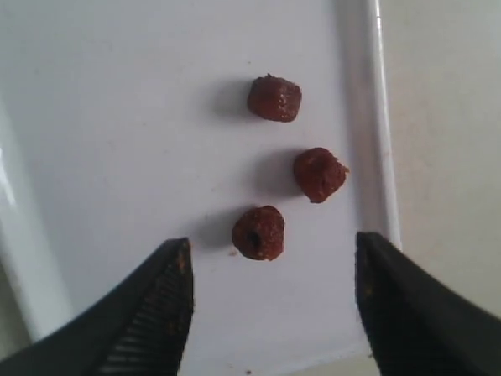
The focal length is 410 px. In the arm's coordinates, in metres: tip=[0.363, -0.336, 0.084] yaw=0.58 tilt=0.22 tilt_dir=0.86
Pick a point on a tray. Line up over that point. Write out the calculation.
Tray: at (133, 145)
Where the gripper would land: (230, 162)
Error right in the image: about -0.046 m
Error up in the image: about 0.011 m
Image right, in the arm's axes = (cos(yaw), sin(yaw)) = (cos(0.58), sin(0.58)) = (0.836, 0.548)
Image up, in the arm's axes = (-sin(yaw), cos(yaw)) = (-0.548, 0.836)
Move = error right * image right + error up * image up = -0.046 * (0.836, 0.548) + 0.011 * (-0.548, 0.836) = (-0.044, -0.016) m
Goal = tip + move = (0.363, -0.336) + (-0.044, -0.016) = (0.319, -0.352) m
Length of the move = sqrt((-0.044)^2 + (-0.016)^2) = 0.047 m
Lined up already (within 0.02 m)? 0.047 >= 0.02, so no
